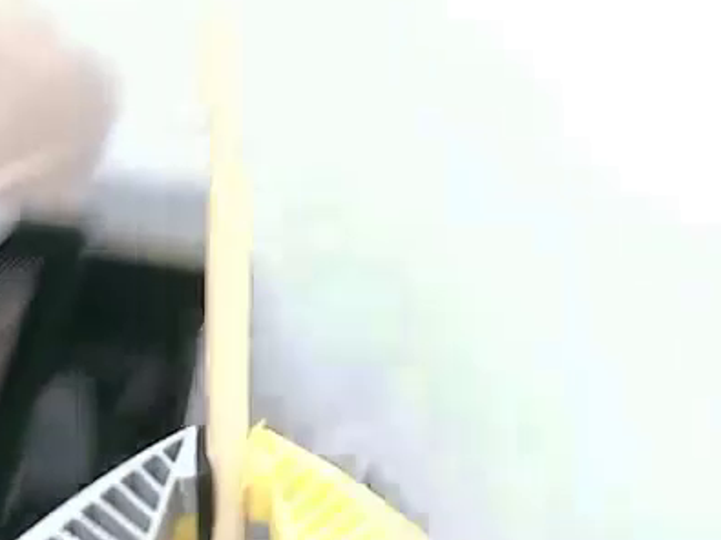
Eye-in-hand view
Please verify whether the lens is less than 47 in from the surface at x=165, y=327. No
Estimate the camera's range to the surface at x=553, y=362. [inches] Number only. 36.5
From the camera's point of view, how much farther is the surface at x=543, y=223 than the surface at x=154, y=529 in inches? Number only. 32.8
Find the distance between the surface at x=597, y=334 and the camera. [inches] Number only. 35.7
